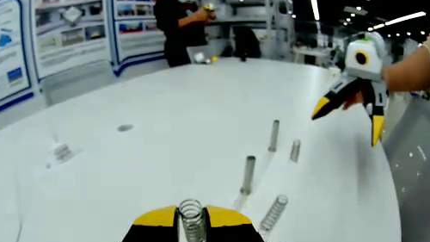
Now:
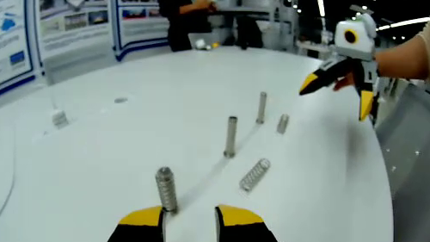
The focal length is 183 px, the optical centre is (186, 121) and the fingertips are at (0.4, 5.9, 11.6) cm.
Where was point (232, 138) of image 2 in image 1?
[250, 178]
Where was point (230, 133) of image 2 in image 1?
[247, 173]
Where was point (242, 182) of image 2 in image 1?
[263, 222]
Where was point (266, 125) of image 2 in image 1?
[278, 152]
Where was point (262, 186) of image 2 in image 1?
[281, 222]
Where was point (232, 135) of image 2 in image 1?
[250, 175]
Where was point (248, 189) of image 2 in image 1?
[268, 229]
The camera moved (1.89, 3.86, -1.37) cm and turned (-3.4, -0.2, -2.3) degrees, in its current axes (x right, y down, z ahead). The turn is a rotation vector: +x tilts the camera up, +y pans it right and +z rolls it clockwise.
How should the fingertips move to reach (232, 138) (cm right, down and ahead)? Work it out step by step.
Match in image 1: (250, 178)
Lens distortion: too large to triangulate
Estimated depth ~ 22.9 cm
Right of the camera ~ 6.0 cm
Down from the camera ~ 2.2 cm
Offset = (right, down, depth) - fingertips = (6.0, 2.2, 22.9) - (0.4, 5.9, 11.6) = (5.6, -3.7, 11.3) cm
Between the fingers? no
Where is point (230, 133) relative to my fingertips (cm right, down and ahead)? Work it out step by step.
Match in image 1: (247, 173)
Lens distortion: too large to triangulate
Estimated depth ~ 22.6 cm
Right of the camera = (x - centre x) * depth / focal length = (230 - 186) * 22.6 / 183 = 5.4 cm
Down from the camera = (y - centre y) * depth / focal length = (133 - 121) * 22.6 / 183 = 1.5 cm
Offset = (right, down, depth) - fingertips = (5.4, 1.5, 22.6) - (0.4, 5.9, 11.6) = (5.0, -4.4, 11.0) cm
Between the fingers? no
